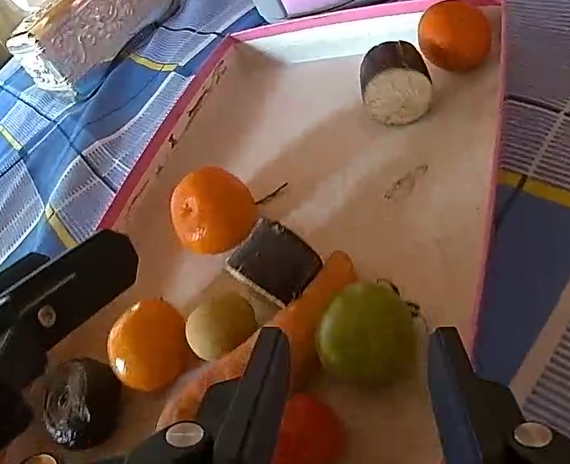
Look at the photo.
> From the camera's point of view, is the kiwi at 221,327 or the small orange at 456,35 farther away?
small orange
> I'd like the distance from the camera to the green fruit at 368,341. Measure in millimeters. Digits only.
149
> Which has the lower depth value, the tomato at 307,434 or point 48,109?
tomato at 307,434
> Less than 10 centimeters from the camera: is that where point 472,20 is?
no
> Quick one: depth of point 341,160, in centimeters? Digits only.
23.9
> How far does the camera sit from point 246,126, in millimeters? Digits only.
290
